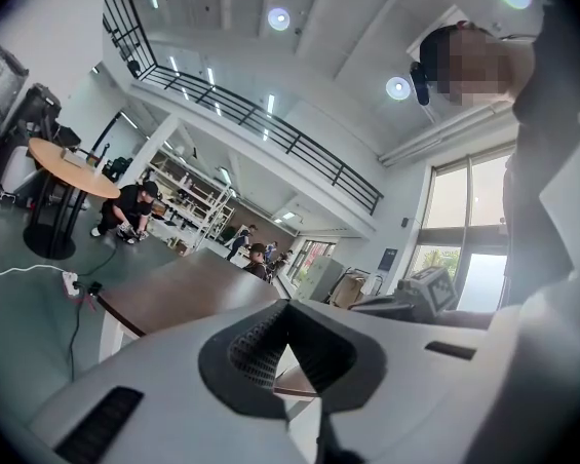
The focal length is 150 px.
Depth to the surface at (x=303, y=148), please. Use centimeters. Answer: ~336.9 cm
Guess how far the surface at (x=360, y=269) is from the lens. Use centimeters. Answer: ~326.4 cm
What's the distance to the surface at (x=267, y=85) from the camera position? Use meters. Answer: ~4.019 m
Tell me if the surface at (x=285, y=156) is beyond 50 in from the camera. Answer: Yes
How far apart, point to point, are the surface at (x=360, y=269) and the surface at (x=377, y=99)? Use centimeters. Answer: ~439.3 cm
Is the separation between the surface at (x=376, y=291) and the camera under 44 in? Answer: No
